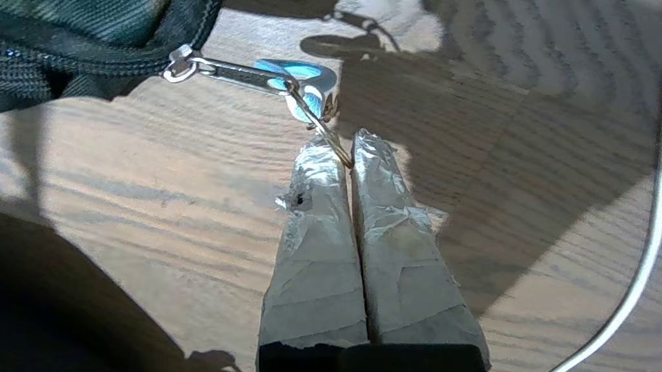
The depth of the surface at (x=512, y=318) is 16 in.
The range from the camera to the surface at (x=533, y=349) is 17 in.
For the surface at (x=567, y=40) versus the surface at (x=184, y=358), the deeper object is the surface at (x=184, y=358).
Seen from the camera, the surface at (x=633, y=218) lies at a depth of 13 in.
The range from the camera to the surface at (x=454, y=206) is 13 in.
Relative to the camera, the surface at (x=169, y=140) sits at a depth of 12 in.
